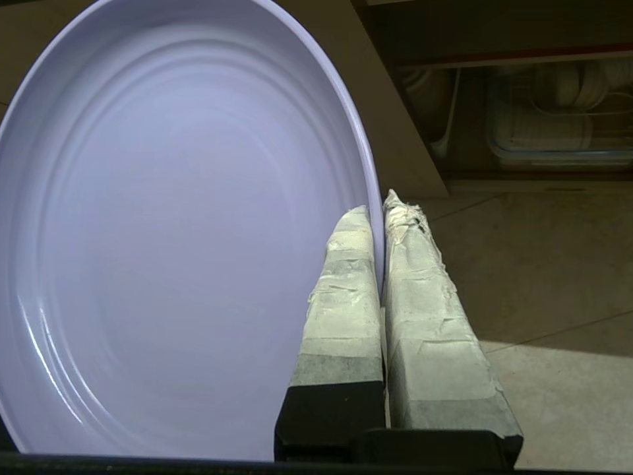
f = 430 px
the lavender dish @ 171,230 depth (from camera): 18.5 cm.
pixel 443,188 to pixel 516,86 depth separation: 12.5 cm.
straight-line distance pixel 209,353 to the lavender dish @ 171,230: 5.4 cm.
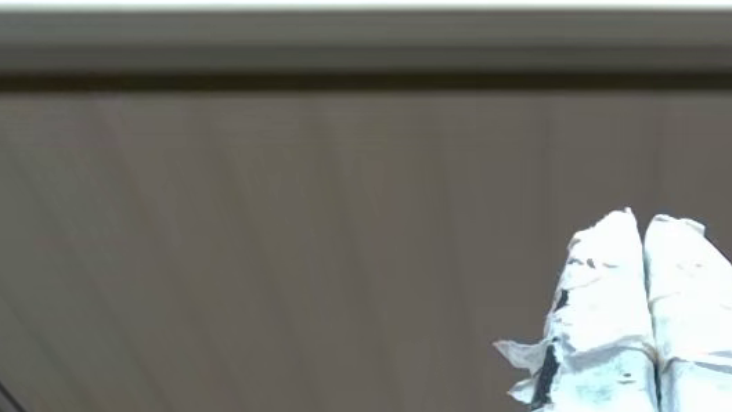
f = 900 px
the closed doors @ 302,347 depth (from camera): 47.7 cm.
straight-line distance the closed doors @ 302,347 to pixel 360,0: 20.9 cm.
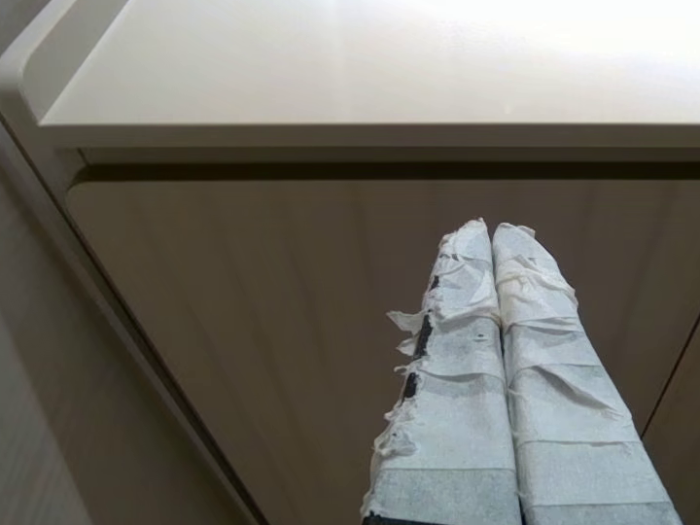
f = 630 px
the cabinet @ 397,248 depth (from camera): 39.5 cm.
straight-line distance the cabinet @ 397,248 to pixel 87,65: 20.8 cm.
